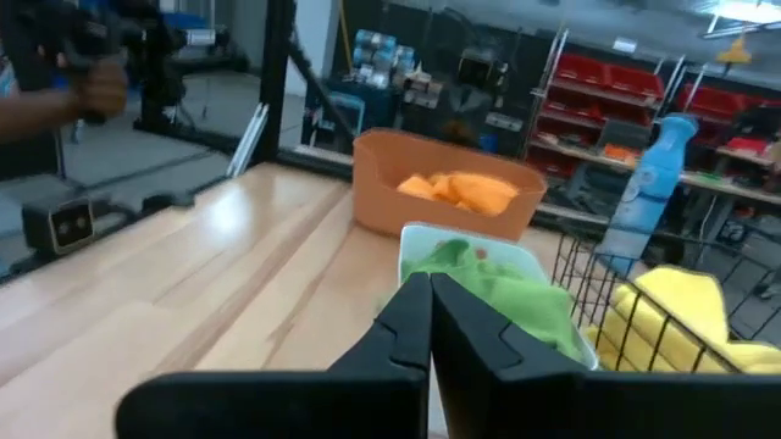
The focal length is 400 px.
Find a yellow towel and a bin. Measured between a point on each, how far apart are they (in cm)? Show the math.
Yellow towel: at (685, 292), depth ≈ 38.4 cm
Bin: at (397, 154), depth ≈ 66.7 cm
Offset in the image plane ≈ 33.4 cm
Depth offset = 66.7 - 38.4 = 28.3 cm
Straight-line distance = √(offset in the image plane² + depth offset²) = √(33.4² + 28.3²) = 43.8 cm
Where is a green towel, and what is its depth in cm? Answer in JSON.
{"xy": [532, 303], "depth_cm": 29.0}
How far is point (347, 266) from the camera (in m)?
0.463
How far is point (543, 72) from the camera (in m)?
3.801
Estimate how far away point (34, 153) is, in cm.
230.7
